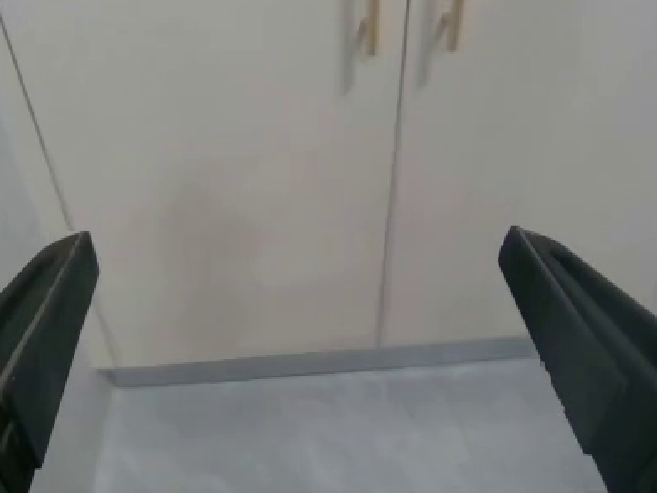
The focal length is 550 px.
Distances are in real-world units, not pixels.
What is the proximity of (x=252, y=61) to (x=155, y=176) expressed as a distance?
0.172 metres

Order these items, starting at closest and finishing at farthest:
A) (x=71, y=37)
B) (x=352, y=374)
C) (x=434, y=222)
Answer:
(x=71, y=37) → (x=434, y=222) → (x=352, y=374)

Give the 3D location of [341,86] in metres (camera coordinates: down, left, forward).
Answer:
(-0.167, -0.010, 0.590)

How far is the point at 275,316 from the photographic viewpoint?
0.769m

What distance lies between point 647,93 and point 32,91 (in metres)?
0.660

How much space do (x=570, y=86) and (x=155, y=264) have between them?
0.520 meters

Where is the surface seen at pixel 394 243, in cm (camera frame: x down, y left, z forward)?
(-0.3, -8.1, 72.5)

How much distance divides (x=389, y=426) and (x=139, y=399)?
1.304 ft

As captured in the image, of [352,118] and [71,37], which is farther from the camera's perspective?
[352,118]

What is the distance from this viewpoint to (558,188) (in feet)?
2.335

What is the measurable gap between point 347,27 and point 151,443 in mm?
631

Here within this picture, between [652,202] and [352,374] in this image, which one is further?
[352,374]

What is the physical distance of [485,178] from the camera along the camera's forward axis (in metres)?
0.686

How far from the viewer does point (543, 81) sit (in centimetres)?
62.5

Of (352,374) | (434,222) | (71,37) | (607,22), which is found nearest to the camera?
(71,37)

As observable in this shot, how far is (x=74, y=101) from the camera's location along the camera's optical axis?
0.554 metres

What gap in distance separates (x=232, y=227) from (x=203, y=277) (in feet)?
0.288

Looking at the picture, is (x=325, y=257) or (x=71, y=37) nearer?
(x=71, y=37)

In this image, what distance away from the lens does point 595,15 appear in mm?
592

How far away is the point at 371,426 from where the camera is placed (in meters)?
0.839

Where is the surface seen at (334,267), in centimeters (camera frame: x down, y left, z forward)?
(2.7, -0.4, 73.2)

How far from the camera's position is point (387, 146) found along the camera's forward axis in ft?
2.102

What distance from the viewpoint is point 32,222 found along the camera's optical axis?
1.993 feet
